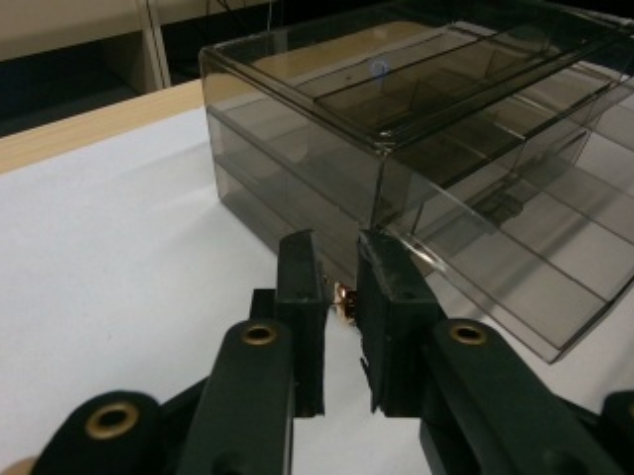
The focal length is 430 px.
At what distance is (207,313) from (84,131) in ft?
0.803

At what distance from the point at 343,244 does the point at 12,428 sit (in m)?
0.165

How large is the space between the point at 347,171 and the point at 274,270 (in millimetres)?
98

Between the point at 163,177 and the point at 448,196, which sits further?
the point at 163,177

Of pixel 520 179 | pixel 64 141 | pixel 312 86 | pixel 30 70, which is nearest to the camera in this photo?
pixel 520 179

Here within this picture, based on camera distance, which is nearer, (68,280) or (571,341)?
(571,341)

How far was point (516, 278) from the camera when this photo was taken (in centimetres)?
13.8

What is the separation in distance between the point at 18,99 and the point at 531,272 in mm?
2150

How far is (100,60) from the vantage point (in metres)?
2.009

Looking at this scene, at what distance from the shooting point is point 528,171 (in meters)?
0.264

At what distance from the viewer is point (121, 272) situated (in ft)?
0.803

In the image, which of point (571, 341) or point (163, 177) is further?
point (163, 177)

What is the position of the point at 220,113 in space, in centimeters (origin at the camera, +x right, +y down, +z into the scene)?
(-5.3, -6.8, 23.3)

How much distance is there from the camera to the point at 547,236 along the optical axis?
11.16 inches

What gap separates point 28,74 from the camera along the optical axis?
6.178 feet

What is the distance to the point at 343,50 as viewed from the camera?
287 mm

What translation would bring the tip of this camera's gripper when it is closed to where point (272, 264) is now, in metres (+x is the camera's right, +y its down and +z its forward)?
(-0.032, 0.008, 0.141)

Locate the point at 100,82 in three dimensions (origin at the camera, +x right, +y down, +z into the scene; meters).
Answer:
(-0.977, -0.700, 1.890)

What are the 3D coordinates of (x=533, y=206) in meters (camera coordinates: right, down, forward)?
(0.151, -0.021, 0.304)

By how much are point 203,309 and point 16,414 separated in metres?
0.093

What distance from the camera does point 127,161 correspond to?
0.324 meters

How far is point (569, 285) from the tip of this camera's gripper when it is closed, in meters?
0.068

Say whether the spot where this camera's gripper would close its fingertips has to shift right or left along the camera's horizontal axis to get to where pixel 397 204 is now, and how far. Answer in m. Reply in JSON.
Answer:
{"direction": "right", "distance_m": 0.026}

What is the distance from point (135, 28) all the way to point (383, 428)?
5.440 ft

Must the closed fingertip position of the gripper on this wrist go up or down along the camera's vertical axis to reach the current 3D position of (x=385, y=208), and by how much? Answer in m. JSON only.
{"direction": "up", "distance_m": 0.019}

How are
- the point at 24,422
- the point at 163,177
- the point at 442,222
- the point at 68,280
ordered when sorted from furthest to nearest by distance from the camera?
the point at 163,177 → the point at 68,280 → the point at 24,422 → the point at 442,222

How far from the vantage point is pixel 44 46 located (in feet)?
4.157
